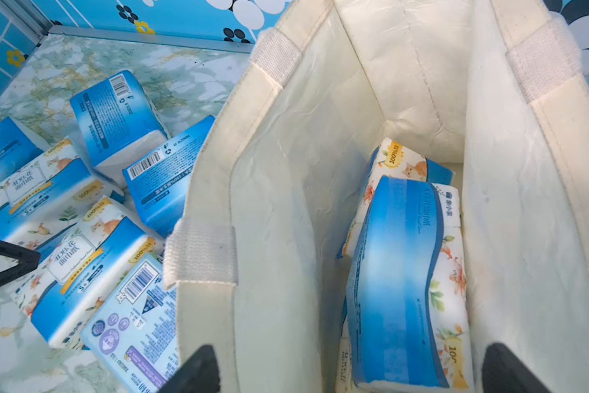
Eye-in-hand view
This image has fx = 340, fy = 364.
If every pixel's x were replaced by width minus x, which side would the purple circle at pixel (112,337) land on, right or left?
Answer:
right
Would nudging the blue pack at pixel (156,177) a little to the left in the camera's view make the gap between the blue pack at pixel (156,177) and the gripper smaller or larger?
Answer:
larger
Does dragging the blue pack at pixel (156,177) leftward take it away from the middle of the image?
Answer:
yes
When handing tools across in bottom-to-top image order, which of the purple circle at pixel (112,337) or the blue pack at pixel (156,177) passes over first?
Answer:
the purple circle
